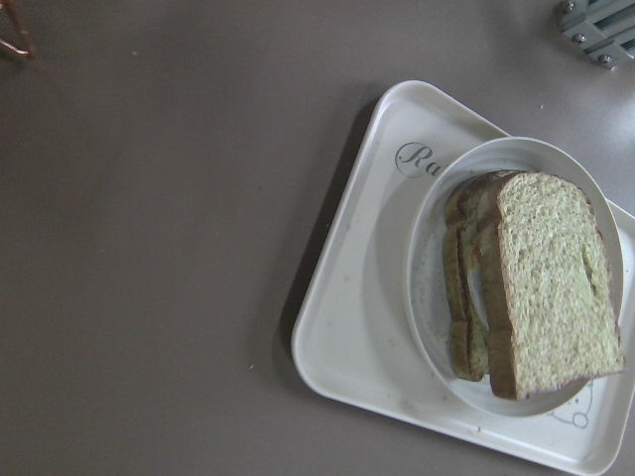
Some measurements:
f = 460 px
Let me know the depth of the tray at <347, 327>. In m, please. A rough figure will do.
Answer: Approximately 0.32 m
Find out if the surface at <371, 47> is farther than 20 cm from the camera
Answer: Yes
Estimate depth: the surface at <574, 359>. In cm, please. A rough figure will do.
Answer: Approximately 32 cm
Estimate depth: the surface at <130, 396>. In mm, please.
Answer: Approximately 274 mm
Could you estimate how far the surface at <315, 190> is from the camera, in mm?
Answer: Approximately 320 mm
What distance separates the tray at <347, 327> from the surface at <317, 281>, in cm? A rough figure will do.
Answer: Approximately 4 cm
